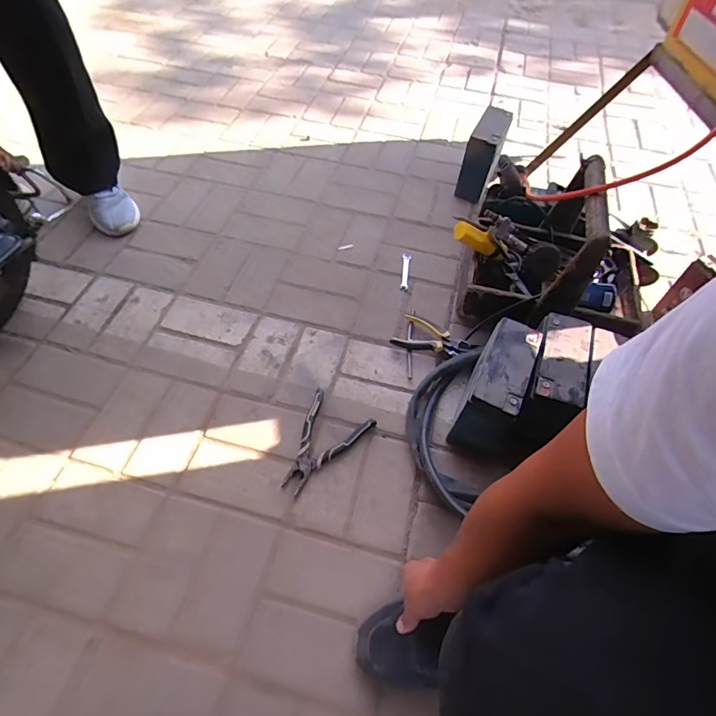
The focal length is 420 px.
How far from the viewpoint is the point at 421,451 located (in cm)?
71.7

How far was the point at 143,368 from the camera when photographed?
83.2 centimetres

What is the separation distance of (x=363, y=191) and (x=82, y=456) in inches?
35.29

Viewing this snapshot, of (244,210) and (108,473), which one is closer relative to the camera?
(108,473)

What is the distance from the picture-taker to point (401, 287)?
0.966 metres

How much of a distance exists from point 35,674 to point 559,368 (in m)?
0.859

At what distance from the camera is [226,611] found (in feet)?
2.019

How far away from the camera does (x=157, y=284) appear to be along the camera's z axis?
951 mm

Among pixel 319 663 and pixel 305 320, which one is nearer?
pixel 319 663

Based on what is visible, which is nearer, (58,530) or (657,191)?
(58,530)

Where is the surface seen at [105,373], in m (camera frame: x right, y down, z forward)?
(-0.493, 0.031, 0.824)

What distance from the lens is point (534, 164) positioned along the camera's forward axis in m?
1.135

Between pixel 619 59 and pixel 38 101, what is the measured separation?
186.8 centimetres

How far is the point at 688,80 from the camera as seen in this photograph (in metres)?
0.780

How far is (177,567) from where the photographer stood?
25.43 inches

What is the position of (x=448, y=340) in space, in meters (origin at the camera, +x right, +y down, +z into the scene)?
(0.184, -0.036, 0.855)

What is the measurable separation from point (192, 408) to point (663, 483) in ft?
2.417

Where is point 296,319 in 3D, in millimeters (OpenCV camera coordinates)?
(-133, -82, 910)

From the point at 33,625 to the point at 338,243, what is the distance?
2.936 feet

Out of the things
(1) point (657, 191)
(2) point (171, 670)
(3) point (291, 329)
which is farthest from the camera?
(1) point (657, 191)

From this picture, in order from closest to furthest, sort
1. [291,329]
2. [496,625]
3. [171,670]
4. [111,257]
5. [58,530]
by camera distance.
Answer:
[496,625] < [171,670] < [58,530] < [291,329] < [111,257]

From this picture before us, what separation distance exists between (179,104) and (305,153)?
47.6 centimetres

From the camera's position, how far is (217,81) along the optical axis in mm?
1414
